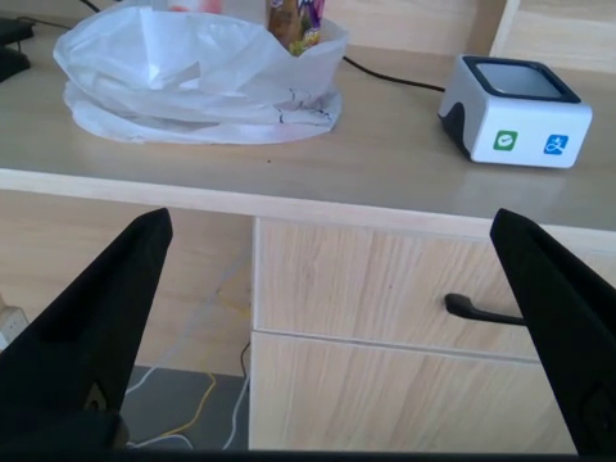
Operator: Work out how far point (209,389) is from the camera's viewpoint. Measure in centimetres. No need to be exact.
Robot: 116 cm
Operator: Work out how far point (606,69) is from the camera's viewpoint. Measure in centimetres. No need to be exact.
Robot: 72 cm
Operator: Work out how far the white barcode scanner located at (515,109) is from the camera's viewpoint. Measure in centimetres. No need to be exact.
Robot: 35 cm
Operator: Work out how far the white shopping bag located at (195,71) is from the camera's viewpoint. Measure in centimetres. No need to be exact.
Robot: 27 cm
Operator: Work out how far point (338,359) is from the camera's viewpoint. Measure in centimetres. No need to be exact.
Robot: 41 cm
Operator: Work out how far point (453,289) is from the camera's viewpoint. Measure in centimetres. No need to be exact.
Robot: 35 cm
